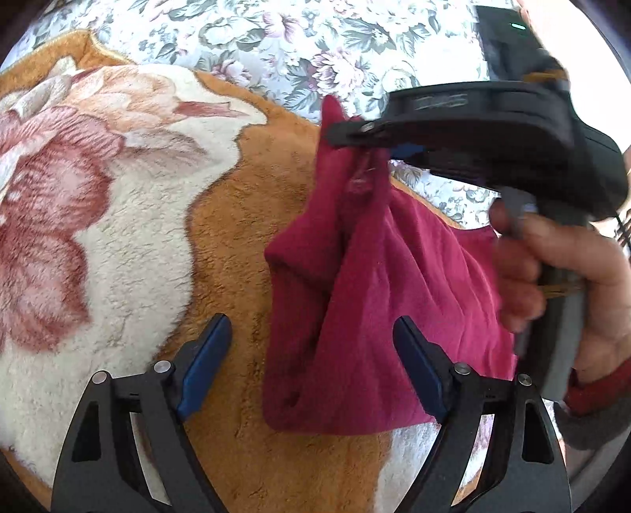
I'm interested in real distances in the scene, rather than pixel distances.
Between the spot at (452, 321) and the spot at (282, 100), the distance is 34 centimeters.
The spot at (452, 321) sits 19 centimeters from the camera.
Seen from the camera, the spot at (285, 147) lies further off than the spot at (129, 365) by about 16 centimeters.
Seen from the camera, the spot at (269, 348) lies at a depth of 12 centimeters.
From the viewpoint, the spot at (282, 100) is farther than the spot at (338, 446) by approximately 18 centimeters.
